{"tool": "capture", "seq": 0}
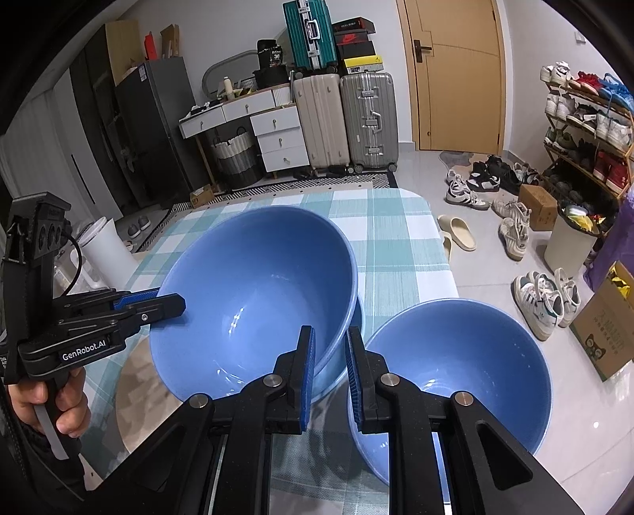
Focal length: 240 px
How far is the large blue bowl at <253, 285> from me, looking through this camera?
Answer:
Estimated at 0.234 meters.
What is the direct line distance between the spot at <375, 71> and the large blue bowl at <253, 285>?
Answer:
Somewhere around 1.957 meters.
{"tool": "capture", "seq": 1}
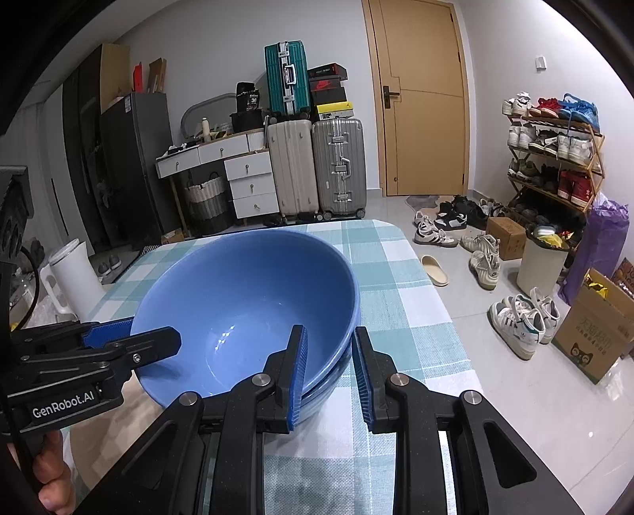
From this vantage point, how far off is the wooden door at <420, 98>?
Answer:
I'd say 2.016 meters.
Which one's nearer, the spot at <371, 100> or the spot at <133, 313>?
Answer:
The nearer one is the spot at <133, 313>.
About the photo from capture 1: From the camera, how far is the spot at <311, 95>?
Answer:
Depth: 1.615 meters.
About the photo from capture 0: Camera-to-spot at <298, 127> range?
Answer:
Its depth is about 1.689 meters.
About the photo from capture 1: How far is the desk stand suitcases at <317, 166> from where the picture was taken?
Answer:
About 1.841 meters.
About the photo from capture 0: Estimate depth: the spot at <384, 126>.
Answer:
Estimated at 1.594 meters.
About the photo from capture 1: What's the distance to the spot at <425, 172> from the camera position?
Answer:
Depth: 2.502 meters.
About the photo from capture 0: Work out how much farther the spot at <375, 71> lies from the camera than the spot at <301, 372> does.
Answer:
By about 1.255 meters.
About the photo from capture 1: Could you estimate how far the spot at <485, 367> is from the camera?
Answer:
0.703 meters.
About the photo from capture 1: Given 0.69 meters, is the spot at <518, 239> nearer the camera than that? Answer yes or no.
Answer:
no
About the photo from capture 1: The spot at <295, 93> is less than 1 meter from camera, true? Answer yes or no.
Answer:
no
